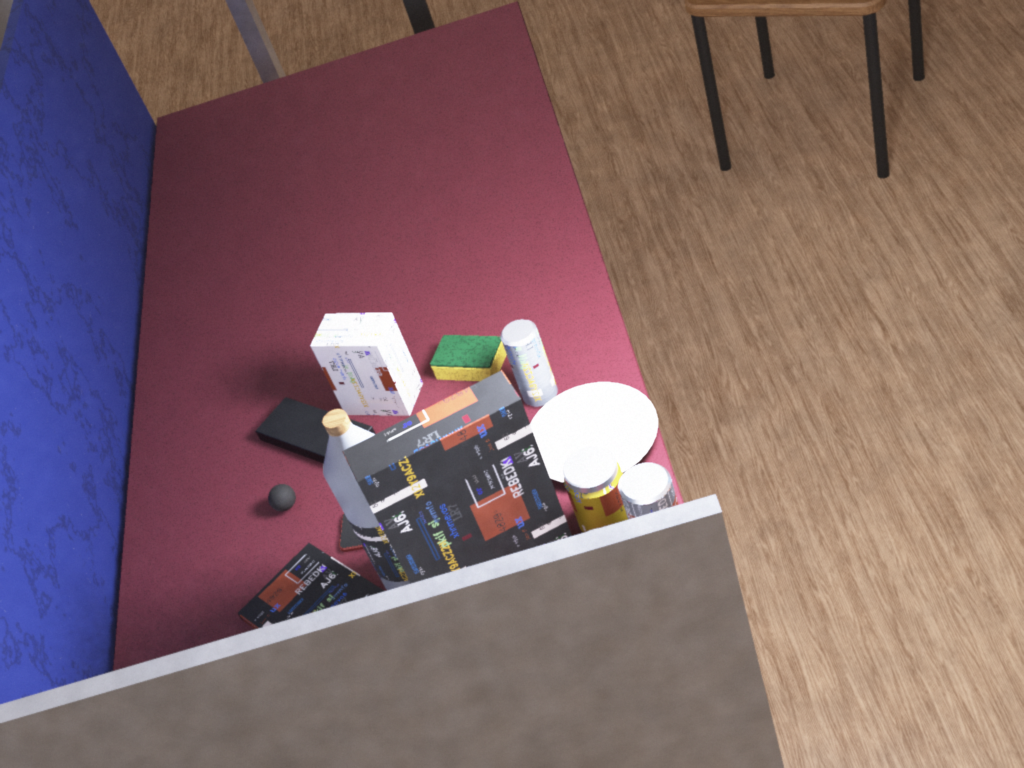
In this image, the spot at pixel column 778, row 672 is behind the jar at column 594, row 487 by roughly 0.59 m.
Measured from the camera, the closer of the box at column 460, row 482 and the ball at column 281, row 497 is the box.
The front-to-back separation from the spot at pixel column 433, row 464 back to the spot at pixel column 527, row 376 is 0.36 m.
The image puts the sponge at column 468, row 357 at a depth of 2.04 m.
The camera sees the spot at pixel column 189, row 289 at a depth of 2.42 m.
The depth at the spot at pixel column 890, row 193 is 3.06 m.
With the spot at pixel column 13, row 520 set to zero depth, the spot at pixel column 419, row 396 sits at 0.35 m.
